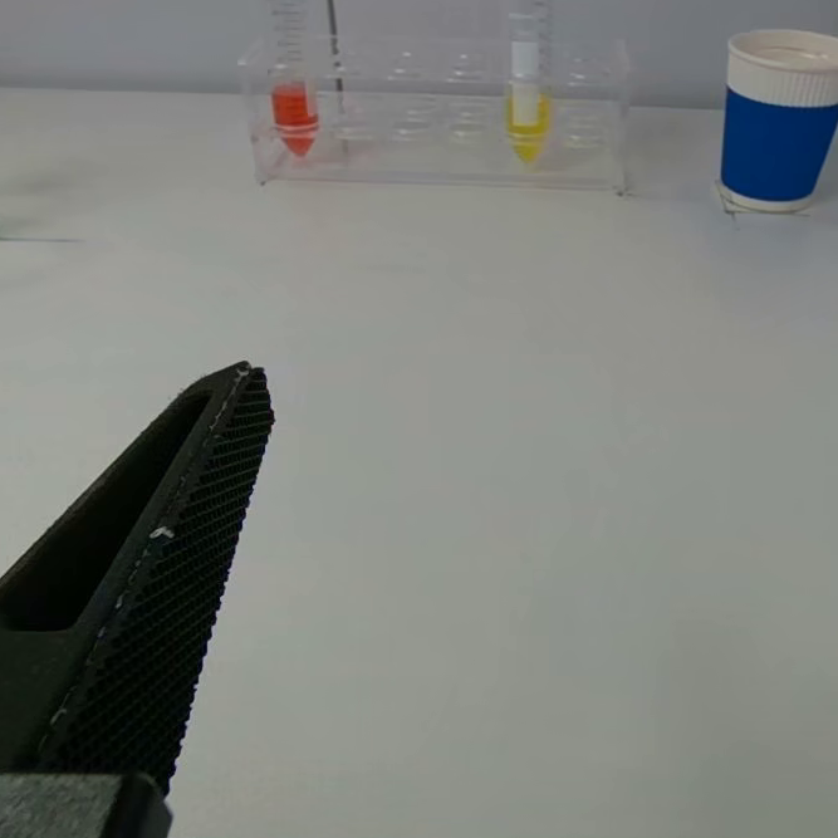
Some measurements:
the cup near (779,155) z distance from camera	47.9 cm
the cup near (779,155) tip-to-tip length	11.1 cm
width of the cup near (779,155) in scene	6.3 cm
